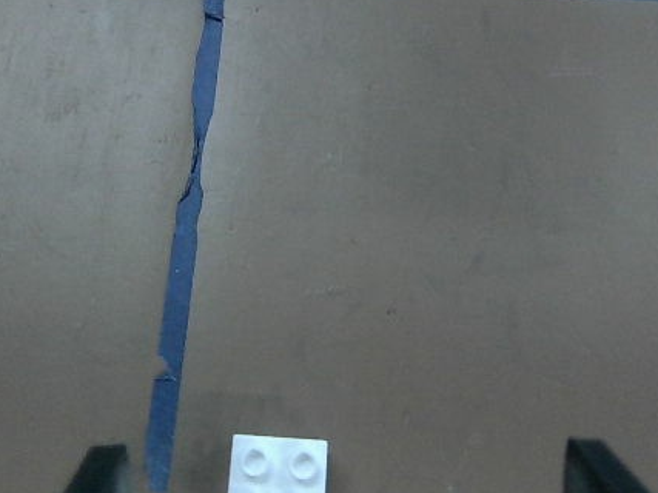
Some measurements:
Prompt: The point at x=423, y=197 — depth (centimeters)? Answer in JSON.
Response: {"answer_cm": 28.7}

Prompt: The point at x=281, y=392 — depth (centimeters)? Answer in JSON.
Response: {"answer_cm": 26.5}

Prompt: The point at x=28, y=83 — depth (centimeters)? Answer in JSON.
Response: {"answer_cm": 29.5}

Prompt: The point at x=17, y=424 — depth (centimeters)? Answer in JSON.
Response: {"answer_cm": 25.8}

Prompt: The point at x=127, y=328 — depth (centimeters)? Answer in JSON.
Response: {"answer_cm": 26.9}

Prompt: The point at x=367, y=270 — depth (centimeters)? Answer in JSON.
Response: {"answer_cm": 27.8}

